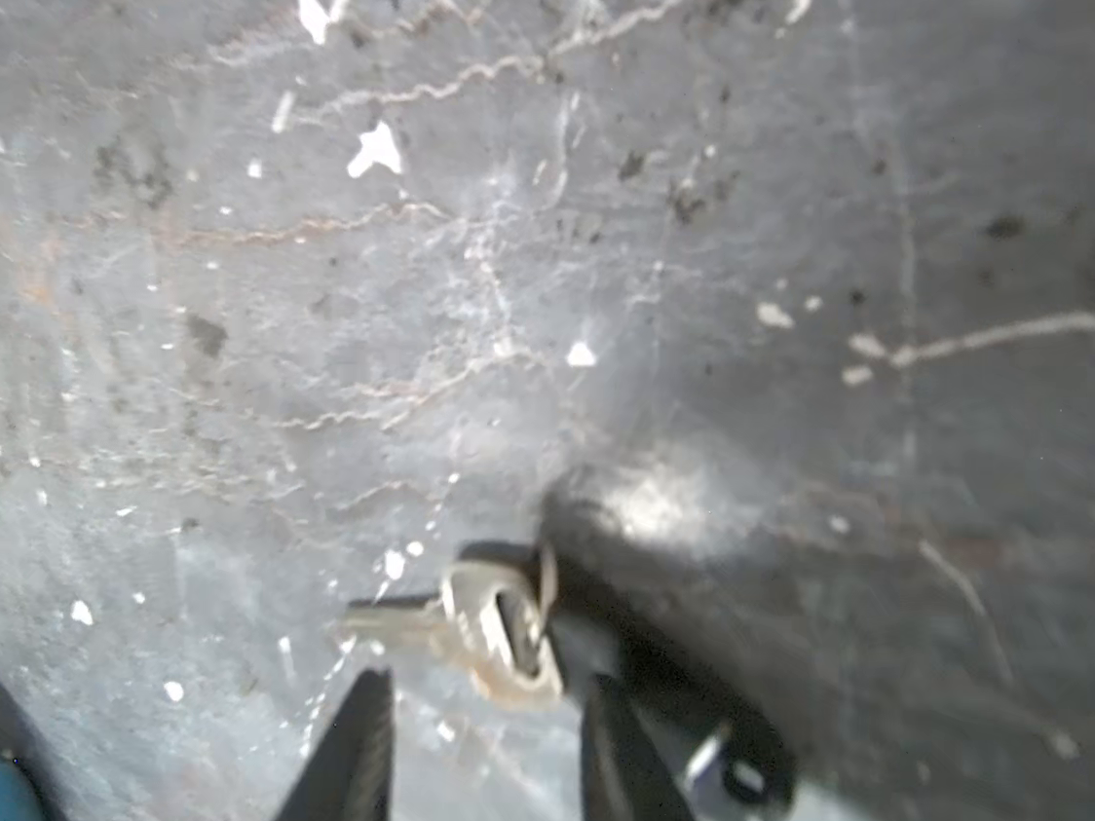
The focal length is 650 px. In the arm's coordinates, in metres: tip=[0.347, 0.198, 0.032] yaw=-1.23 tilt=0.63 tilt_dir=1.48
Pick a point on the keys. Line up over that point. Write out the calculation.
Keys: at (488, 627)
Where the gripper would land: (537, 632)
Gap right in the picture: about -0.010 m
Gap up in the picture: about -0.003 m
Picture right, in the arm's axes = (cos(yaw), sin(yaw)) = (cos(-1.23), sin(-1.23)) = (0.334, -0.942)
Picture up, in the arm's axes = (-sin(yaw), cos(yaw)) = (0.942, 0.334)
Move = gap right * picture right + gap up * picture up = -0.010 * (0.334, -0.942) + (-0.003) * (0.942, 0.334) = (-0.006, 0.008) m
Target = tip + move = (0.347, 0.198) + (-0.006, 0.008) = (0.341, 0.206) m
Length of the move = sqrt((-0.006)^2 + 0.008^2) = 0.010 m
Lined up before the move (within 0.02 m)? 0.010 < 0.02, so yes
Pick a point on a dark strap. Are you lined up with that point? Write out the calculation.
Dark strap: at (695, 705)
Where the gripper would land: (537, 632)
Gap right in the picture: about 0.026 m
Gap up in the picture: about -0.002 m
Picture right, in the arm's axes = (cos(yaw), sin(yaw)) = (cos(-1.23), sin(-1.23)) = (0.334, -0.942)
Picture up, in the arm's axes = (-sin(yaw), cos(yaw)) = (0.942, 0.334)
Move = gap right * picture right + gap up * picture up = 0.026 * (0.334, -0.942) + (-0.002) * (0.942, 0.334) = (0.007, -0.025) m
Target = tip + move = (0.347, 0.198) + (0.007, -0.025) = (0.354, 0.173) m
Length of the move = sqrt(0.007^2 + (-0.025)^2) = 0.026 m
Lined up (within 0.02 m)? 0.026 >= 0.02, so no
